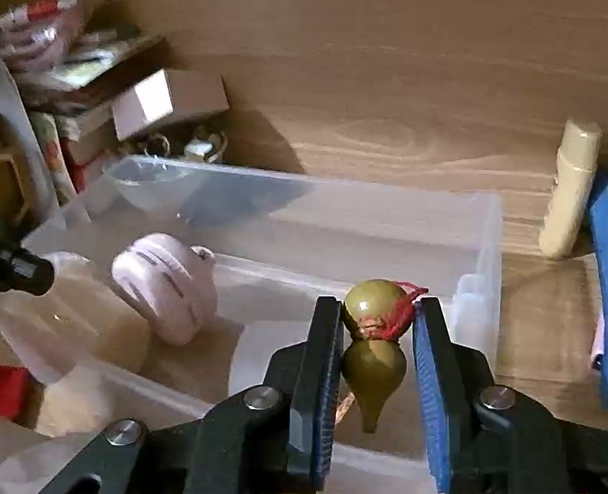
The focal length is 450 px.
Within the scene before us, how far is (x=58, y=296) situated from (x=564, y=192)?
1.016 feet

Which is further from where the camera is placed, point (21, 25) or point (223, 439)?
point (21, 25)

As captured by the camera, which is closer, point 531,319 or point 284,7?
point 531,319

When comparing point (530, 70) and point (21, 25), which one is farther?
point (21, 25)

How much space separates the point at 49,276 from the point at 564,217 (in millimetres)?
294

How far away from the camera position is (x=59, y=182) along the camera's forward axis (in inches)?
13.74

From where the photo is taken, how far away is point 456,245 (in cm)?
25.0

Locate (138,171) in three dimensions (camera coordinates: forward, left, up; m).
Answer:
(0.309, 0.122, 0.052)

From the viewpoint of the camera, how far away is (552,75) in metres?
0.257

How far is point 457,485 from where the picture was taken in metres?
0.067

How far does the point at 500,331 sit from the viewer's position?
0.820ft

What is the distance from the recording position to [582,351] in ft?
0.742

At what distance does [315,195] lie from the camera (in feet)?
0.867

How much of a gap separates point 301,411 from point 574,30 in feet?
0.954

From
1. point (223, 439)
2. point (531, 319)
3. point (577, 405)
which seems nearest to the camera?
point (223, 439)

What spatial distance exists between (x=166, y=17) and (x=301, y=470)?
386 millimetres

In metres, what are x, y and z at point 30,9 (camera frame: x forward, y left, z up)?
(0.315, 0.263, 0.204)

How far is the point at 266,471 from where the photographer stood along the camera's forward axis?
0.230 feet

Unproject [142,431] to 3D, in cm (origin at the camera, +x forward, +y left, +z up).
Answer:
(7.4, 3.0, -3.4)

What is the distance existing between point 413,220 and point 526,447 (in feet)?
0.643

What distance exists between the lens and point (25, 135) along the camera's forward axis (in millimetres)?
319

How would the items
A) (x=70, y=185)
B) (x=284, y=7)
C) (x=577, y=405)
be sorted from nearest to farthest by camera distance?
(x=577, y=405), (x=284, y=7), (x=70, y=185)

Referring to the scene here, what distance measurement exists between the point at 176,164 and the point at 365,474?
0.754ft
